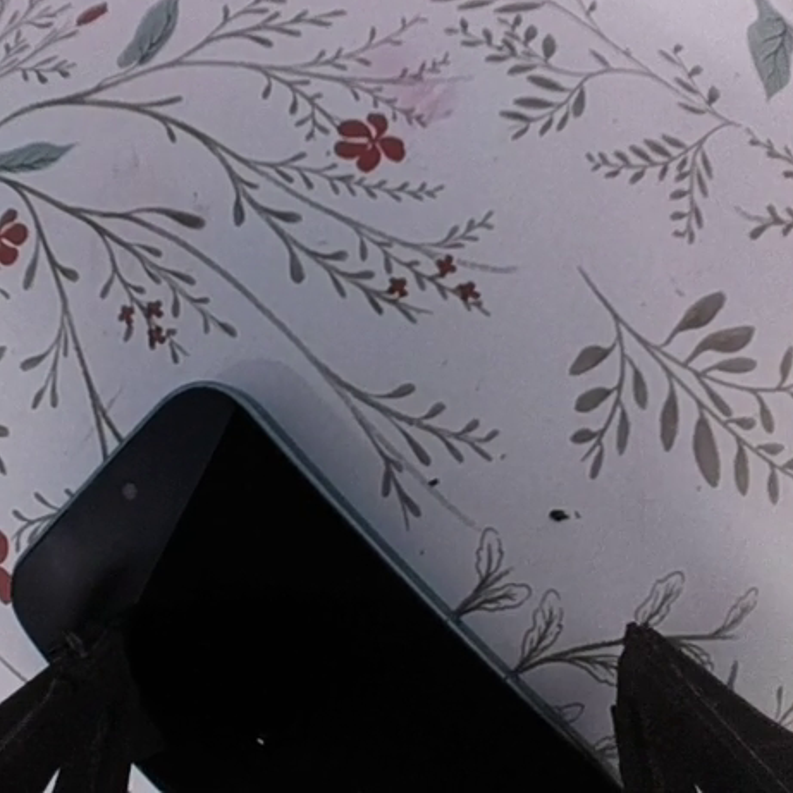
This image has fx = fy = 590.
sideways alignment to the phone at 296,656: left by 1.4 cm
